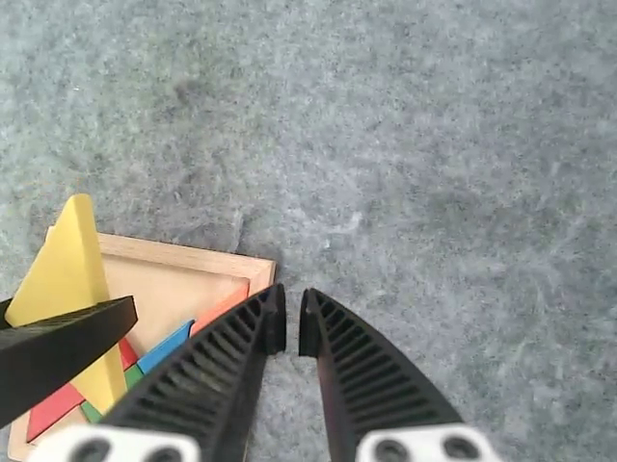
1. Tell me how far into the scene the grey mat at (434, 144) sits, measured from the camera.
218mm
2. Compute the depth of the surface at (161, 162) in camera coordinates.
234mm
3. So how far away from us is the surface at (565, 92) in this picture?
213mm
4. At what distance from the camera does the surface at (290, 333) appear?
218mm
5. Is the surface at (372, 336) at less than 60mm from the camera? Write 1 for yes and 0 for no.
0
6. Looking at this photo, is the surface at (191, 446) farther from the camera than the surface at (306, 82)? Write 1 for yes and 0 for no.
0
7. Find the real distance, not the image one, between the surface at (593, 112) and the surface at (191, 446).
227mm
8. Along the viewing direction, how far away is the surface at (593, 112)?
211mm
